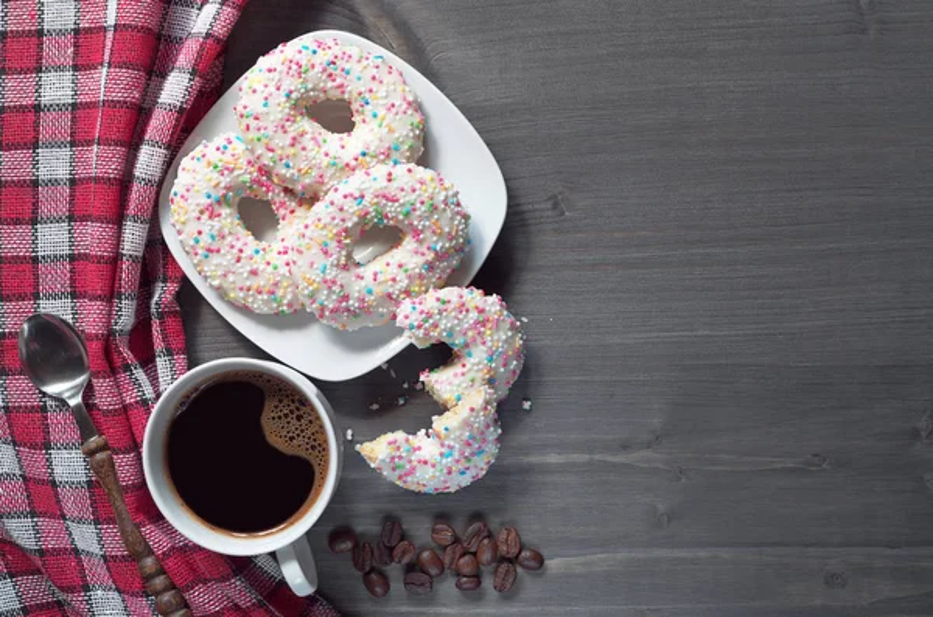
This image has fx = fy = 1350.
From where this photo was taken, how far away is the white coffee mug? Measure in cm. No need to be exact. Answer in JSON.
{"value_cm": 59}
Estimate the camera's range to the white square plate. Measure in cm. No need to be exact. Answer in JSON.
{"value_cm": 61}
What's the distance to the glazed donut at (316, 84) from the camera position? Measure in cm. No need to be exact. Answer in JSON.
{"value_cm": 59}
